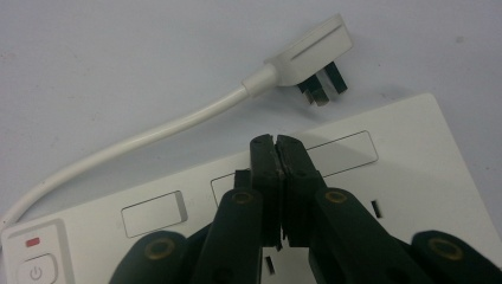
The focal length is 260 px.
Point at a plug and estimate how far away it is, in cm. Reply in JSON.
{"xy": [307, 56], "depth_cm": 10.9}
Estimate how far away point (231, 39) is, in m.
0.151
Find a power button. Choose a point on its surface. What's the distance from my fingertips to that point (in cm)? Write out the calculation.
Where the fingertips would meet: at (270, 161), depth: about 11.2 cm
Power button: at (33, 270), depth: about 11.6 cm
Forward = object depth - fingertip depth = 11.6 - 11.2 = 0.4 cm
Right of the fingertips: about -10.7 cm
Down from the fingertips: about 5.0 cm
Total distance = sqrt(forward^2 + right^2 + down^2) = sqrt(0.4^2 + (-10.7)^2 + 5.0^2) = 11.8 cm
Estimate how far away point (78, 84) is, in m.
0.157
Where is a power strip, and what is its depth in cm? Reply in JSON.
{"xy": [384, 153], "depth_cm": 10.9}
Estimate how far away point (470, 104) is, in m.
0.131
